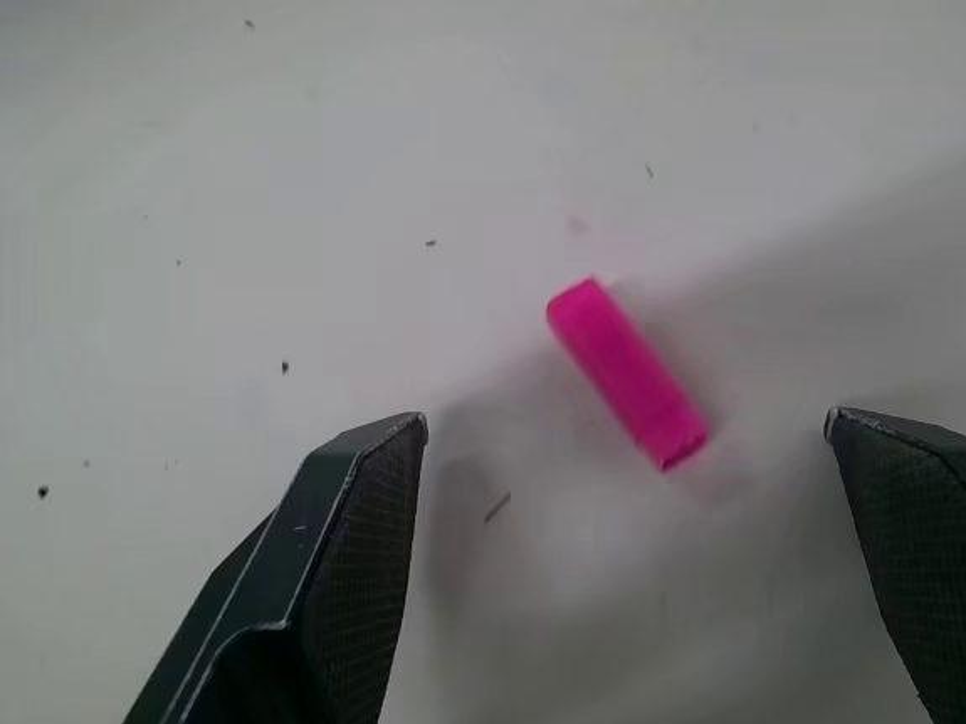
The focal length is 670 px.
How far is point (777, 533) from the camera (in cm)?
10.4
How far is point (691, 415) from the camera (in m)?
0.10
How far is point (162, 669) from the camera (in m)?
0.06
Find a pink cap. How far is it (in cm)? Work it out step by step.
Location: (622, 365)
Endpoints: (566, 291), (688, 455)
Size in pixels = √((688 - 566)² + (455 - 291)²) = 204 px
Physical size ≈ 3.4 cm
Depth = focal length × physical size / size in pixels = 670 × 3.4 / 204 = 11.2 cm
